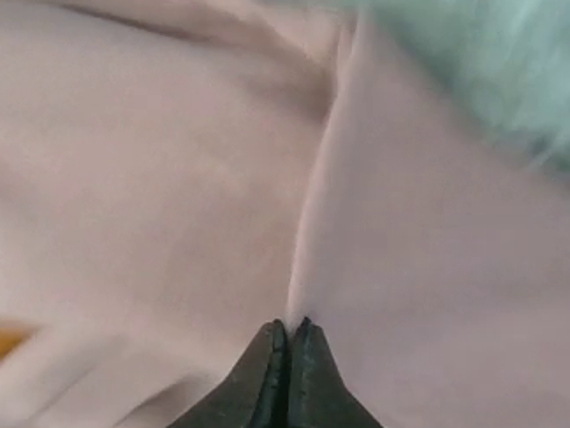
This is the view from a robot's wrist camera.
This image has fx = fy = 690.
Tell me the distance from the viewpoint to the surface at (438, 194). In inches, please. Close to 7.6 in.
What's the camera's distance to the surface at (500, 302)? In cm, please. I'd estimate 20.0 cm.
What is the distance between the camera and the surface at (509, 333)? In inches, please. 7.9 in from the camera.
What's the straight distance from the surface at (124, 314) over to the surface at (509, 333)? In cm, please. Estimated: 11.3 cm.
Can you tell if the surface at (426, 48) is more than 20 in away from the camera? No.
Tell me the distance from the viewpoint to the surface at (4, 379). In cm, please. About 21.2 cm from the camera.
